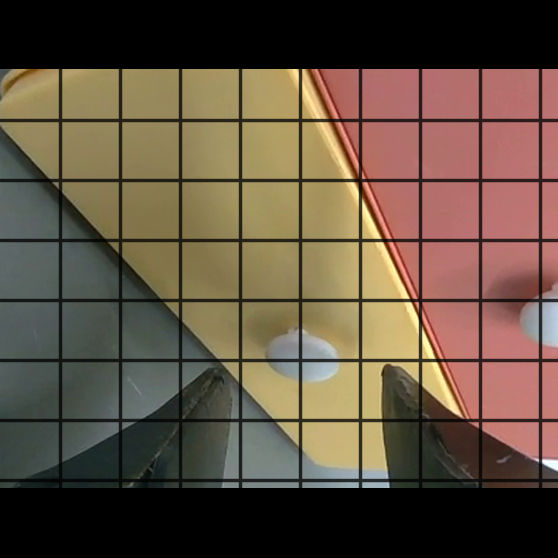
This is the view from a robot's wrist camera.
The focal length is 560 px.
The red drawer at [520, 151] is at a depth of 10.4 cm.
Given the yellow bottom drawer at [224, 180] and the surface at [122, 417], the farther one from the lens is the surface at [122, 417].
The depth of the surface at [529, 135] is 10.1 cm.
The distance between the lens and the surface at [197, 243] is 13.7 cm.
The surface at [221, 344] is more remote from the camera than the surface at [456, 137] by 6.6 cm.
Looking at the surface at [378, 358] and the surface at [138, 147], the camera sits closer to the surface at [138, 147].
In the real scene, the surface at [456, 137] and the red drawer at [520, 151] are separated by 1.2 cm, point to point.
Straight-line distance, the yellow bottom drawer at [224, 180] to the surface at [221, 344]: 6.7 cm.
